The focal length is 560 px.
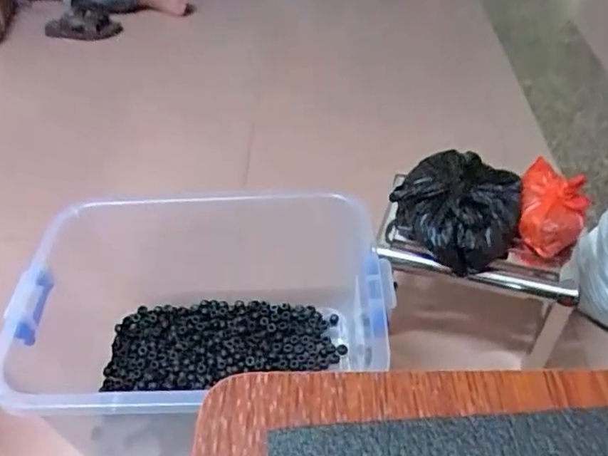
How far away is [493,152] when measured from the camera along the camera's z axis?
1382mm

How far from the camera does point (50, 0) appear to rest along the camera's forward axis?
2.082 m

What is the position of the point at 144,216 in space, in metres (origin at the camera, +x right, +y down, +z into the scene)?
(-0.320, -0.023, 1.126)

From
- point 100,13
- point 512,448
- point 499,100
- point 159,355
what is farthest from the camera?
point 100,13

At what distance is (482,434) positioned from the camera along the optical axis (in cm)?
29.3

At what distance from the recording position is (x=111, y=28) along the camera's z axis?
7.507 feet

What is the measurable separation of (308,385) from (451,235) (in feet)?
1.624

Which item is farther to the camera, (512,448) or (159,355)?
(159,355)

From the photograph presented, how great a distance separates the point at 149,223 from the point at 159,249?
62mm

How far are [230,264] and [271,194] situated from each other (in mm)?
340

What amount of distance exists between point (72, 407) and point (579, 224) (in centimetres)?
70.4

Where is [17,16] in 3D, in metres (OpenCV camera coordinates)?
(-0.961, -0.710, 1.888)

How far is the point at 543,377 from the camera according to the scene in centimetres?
32.8

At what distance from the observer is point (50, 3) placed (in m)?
2.030

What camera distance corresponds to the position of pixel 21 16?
1879 mm

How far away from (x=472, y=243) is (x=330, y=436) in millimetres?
542

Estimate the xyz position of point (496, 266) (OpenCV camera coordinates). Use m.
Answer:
(0.275, 0.054, 0.804)

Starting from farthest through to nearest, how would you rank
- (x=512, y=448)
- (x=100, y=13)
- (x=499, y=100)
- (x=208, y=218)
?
1. (x=100, y=13)
2. (x=499, y=100)
3. (x=208, y=218)
4. (x=512, y=448)

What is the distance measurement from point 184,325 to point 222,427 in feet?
2.233

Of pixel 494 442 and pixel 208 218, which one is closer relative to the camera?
pixel 494 442

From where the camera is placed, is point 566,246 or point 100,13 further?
point 100,13

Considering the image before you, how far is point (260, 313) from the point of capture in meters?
0.971

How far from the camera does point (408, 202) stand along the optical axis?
850 mm
